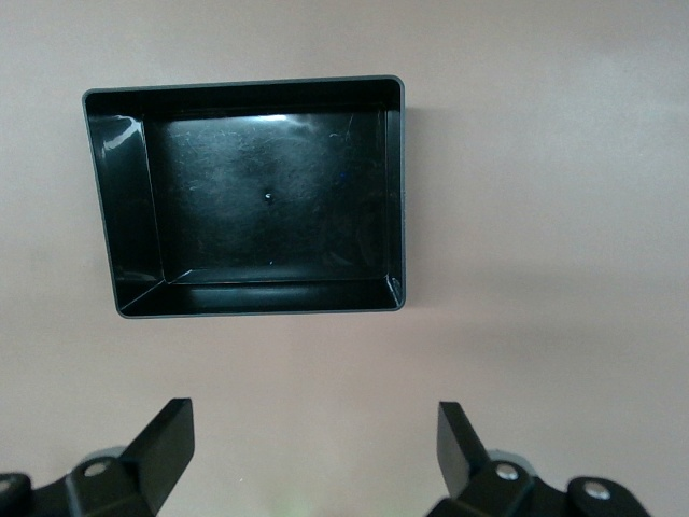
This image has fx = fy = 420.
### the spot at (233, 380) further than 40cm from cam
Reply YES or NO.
YES

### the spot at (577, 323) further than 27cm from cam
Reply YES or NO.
YES

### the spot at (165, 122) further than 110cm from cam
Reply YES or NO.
NO

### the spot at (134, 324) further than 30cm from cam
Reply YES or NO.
YES

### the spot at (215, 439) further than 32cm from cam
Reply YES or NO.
YES

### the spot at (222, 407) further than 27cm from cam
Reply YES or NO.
YES

